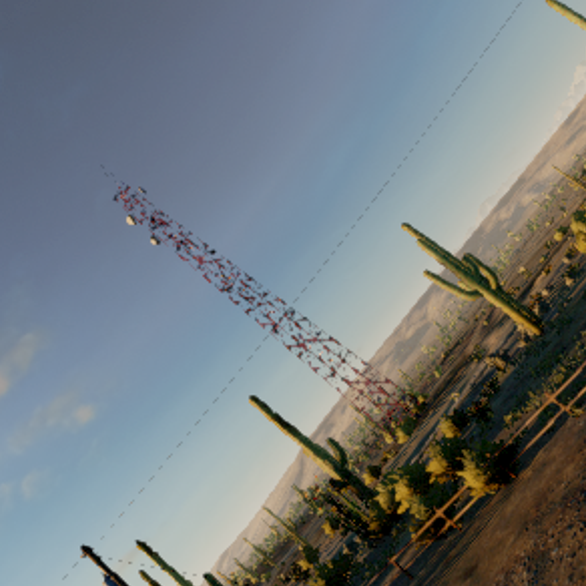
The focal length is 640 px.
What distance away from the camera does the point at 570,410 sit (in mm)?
16081

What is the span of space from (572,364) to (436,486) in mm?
6194

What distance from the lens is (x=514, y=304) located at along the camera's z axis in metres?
36.2

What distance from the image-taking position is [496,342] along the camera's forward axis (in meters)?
65.2

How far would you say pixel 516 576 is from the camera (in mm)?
11429

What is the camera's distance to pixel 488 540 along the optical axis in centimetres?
1524

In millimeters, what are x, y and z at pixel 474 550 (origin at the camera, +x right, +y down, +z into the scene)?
(4622, 6508, 15717)

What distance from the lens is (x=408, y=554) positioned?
22689mm

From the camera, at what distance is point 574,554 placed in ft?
32.1

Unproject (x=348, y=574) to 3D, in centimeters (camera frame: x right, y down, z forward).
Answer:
(273, 1339, 2985)

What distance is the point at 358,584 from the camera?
27184 millimetres

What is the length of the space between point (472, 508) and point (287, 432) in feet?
45.5

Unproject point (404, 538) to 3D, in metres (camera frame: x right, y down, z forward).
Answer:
(4.62, 10.02, 25.53)

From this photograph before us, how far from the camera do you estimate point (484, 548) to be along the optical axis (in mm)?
15067
